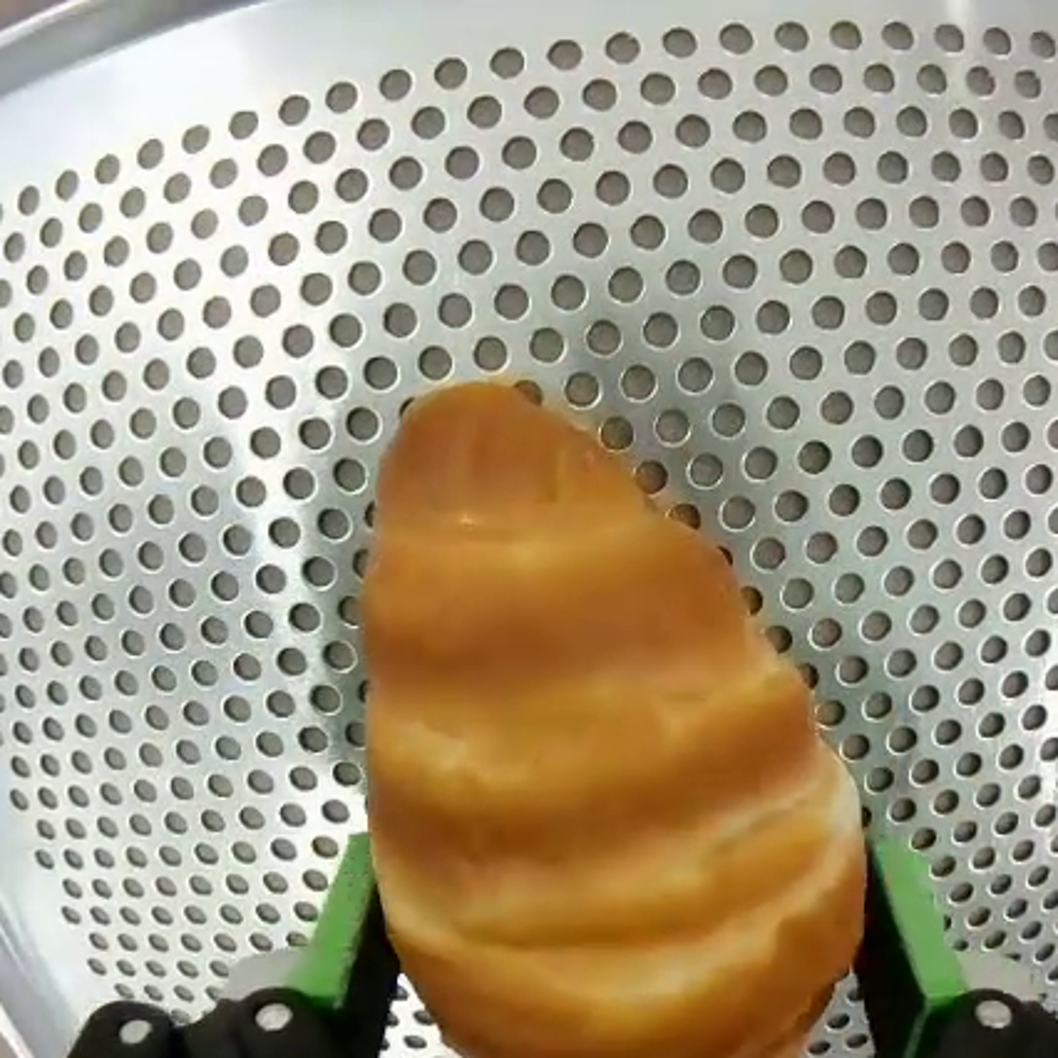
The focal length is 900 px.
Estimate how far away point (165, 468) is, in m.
0.127
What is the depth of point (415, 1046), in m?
0.166
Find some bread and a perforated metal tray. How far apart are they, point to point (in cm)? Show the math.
Bread: at (612, 808), depth ≈ 10.2 cm
Perforated metal tray: at (964, 309), depth ≈ 12.3 cm
Offset across the image ≈ 8.6 cm
Depth offset = 12.3 - 10.2 = 2.1 cm
Total distance = √(offset across the image² + depth offset²) = √(8.6² + 2.1²) = 8.9 cm
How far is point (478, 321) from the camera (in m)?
0.122
